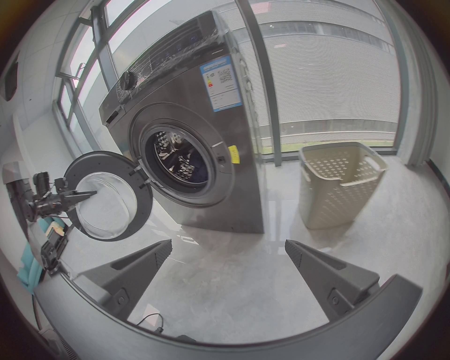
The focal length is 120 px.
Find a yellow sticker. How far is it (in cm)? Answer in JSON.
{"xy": [233, 149], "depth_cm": 31.9}
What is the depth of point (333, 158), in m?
0.491
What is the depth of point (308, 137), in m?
0.921
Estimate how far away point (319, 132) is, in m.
0.857
